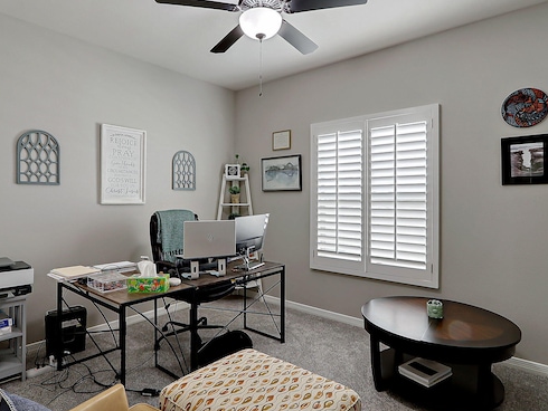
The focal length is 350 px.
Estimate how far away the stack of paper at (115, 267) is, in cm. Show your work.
Edge pixels: (94, 267), (136, 263)
True size: about 33.6 cm
Size in the image = sqrt((136 - 94)^2 + (267 - 263)^2) = 42 px
Depth = focal length * true size / size in the image = 350 * 33.6 / 42 = 280.0 cm
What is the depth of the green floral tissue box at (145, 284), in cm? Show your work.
Edge pixels: (126, 285), (169, 283)
True size: about 28.7 cm
Size in the image = sqrt((169 - 126)^2 + (285 - 283)^2) = 43 px
Depth = focal length * true size / size in the image = 350 * 28.7 / 43 = 233.6 cm
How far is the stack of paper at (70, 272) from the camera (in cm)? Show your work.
Edge pixels: (48, 276), (100, 269)
True size: about 38.4 cm
Size in the image = sqrt((100 - 48)^2 + (276 - 269)^2) = 52 px
Depth = focal length * true size / size in the image = 350 * 38.4 / 52 = 258.5 cm
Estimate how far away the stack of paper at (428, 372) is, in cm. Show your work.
Edge pixels: (401, 363), (445, 380)
True size: about 31.9 cm
Size in the image = sqrt((445 - 401)^2 + (380 - 363)^2) = 47 px
Depth = focal length * true size / size in the image = 350 * 31.9 / 47 = 237.6 cm
